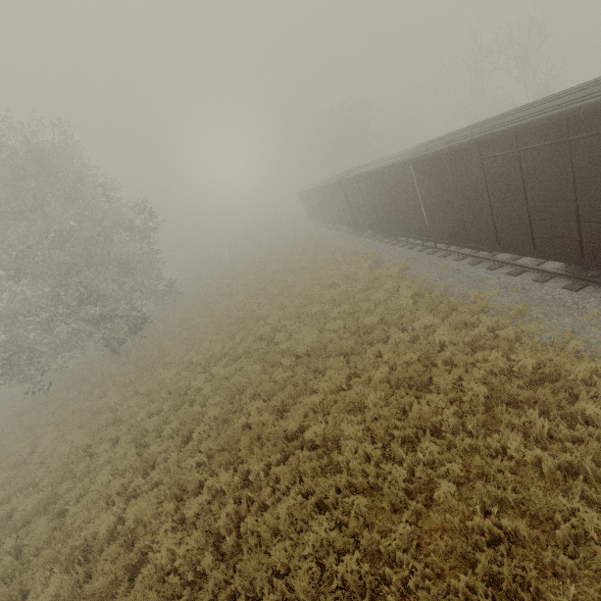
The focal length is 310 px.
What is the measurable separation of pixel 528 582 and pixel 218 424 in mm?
8619

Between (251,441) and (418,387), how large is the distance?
498 cm

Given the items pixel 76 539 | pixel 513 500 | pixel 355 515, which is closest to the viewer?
pixel 513 500

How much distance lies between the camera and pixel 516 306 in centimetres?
912

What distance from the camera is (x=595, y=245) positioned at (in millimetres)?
7169

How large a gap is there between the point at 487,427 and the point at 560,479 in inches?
66.8

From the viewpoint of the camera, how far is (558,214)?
25.2 ft

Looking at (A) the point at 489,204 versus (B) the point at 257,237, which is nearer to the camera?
(A) the point at 489,204

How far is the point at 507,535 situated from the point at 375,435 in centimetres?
294

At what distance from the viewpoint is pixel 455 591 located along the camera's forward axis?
15.6ft

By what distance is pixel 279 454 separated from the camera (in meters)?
8.28

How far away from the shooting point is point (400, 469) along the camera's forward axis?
6.33m

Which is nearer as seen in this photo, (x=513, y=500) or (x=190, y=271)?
(x=513, y=500)

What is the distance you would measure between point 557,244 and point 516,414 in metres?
4.61

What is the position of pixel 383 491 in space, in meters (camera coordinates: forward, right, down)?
(6.08, 1.60, 3.67)

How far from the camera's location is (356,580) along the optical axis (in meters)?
5.22

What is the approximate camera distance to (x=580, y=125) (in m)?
6.35

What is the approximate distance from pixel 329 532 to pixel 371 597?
105 cm

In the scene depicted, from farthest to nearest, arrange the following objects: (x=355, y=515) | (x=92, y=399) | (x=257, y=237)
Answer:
(x=257, y=237) → (x=92, y=399) → (x=355, y=515)

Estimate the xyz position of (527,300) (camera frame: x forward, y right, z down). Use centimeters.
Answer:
(950, 693, -1)

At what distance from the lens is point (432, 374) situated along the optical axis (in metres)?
8.71

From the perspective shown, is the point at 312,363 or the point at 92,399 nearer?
the point at 312,363
